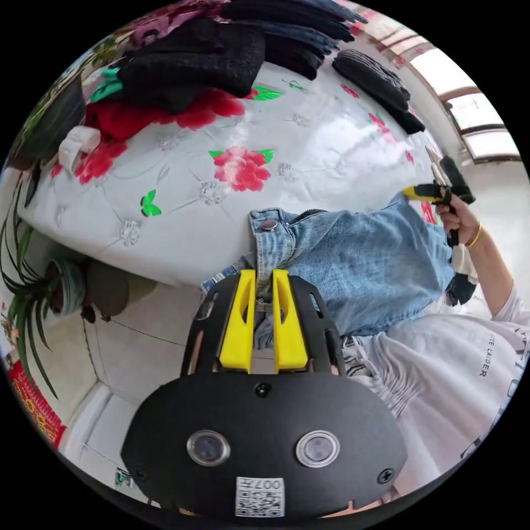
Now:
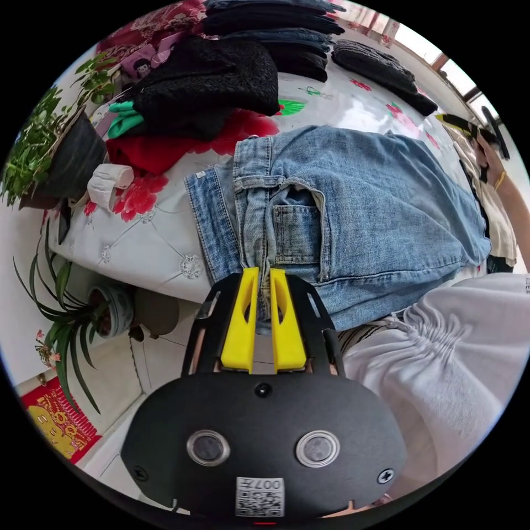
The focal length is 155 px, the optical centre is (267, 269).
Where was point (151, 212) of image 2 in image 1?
[104, 177]
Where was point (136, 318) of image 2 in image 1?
[88, 296]
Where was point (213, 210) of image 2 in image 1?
moved
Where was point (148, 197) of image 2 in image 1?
[106, 162]
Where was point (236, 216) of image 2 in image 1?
moved
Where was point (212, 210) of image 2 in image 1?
moved
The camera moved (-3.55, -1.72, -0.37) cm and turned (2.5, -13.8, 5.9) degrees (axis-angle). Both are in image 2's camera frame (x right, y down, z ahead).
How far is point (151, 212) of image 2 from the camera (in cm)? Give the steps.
Same point in image 1: (104, 177)
Lens distortion: too large to triangulate
Depth by eye ≈ 17.7 cm
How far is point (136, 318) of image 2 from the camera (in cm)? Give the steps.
Same point in image 1: (88, 296)
Lens distortion: too large to triangulate
Depth by eye ≈ 56.4 cm
